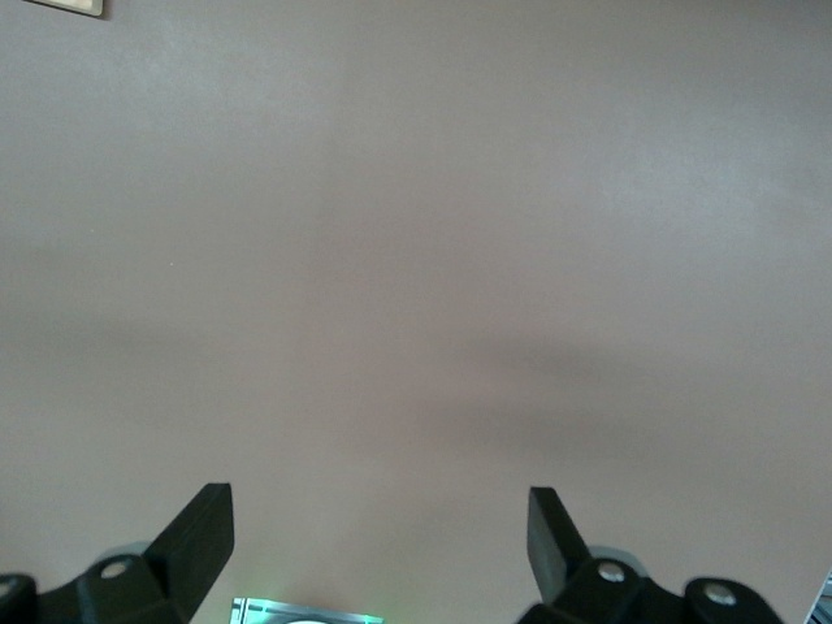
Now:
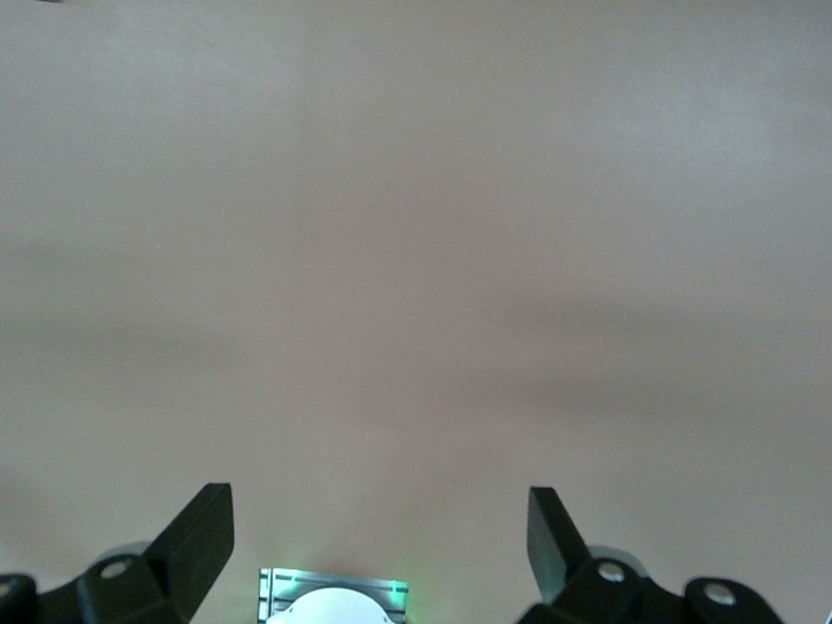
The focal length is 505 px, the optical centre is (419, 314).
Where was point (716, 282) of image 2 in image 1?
[701, 343]
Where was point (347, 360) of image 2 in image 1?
[348, 391]
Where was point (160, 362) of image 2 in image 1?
[157, 378]
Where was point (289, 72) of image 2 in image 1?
[323, 109]
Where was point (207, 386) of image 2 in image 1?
[202, 406]
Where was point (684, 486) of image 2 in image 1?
[658, 535]
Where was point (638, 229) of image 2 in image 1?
[635, 288]
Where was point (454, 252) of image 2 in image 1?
[462, 295]
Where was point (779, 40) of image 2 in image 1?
[768, 133]
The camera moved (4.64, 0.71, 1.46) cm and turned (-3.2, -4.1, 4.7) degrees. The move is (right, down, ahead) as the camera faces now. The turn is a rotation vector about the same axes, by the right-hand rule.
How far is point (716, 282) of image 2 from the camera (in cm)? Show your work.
In image 1: (701, 343)
Lens distortion: small
With the camera's turn undone = (701, 343) rotated by (3.2, 4.1, -4.7) degrees = (751, 290)
Disparity in x = 751 - 716 = 35 px
Pixels from centre = 751 - 419 = 332 px
Depth = (focal length · move right - pixels from centre · move ahead) / disparity = (505 · 4.64 - 332 · 1.46) / 35 = (2343.2 - 484.72) / 35 = 1858.48 / 35 = 53.1 cm
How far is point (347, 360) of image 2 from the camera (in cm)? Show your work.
In image 1: (348, 391)
Lens distortion: small
With the camera's turn undone = (348, 391) rotated by (3.2, 4.1, -4.7) degrees = (390, 366)
Disparity in x = 390 - 347 = 43 px
Pixels from centre = 390 - 419 = -29 px
Depth = (focal length · move right - pixels from centre · move ahead) / disparity = (505 · 4.64 - (-29) · 1.46) / 43 = (2343.2 - (-42.34)) / 43 = 2385.54 / 43 = 55.5 cm
